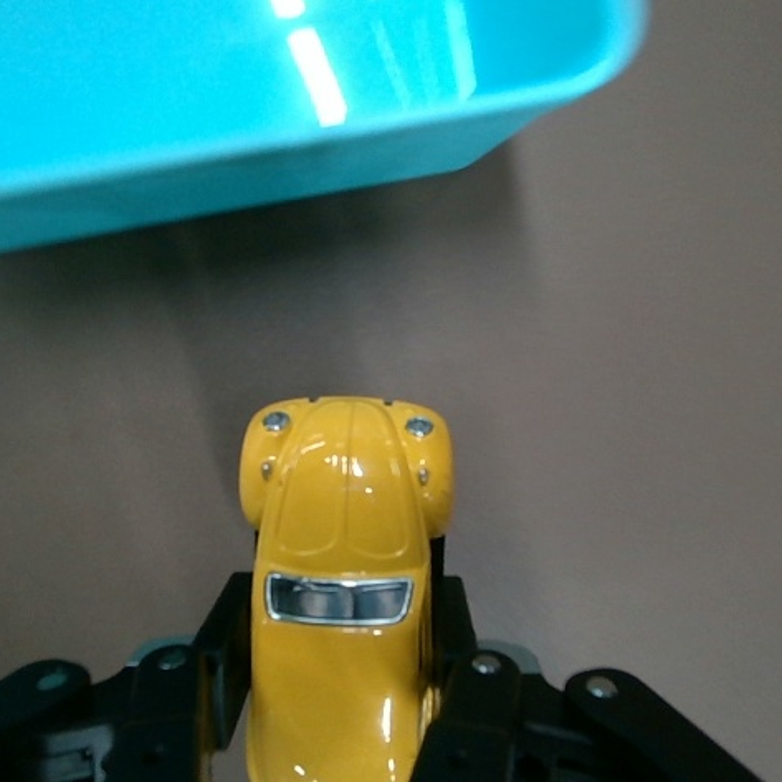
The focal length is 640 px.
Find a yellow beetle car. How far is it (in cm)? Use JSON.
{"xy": [344, 475], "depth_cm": 13.6}
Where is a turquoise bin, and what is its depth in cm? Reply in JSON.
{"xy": [37, 116], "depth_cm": 21.7}
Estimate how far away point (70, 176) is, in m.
0.136
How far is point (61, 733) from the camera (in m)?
0.103
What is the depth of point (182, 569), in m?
0.237
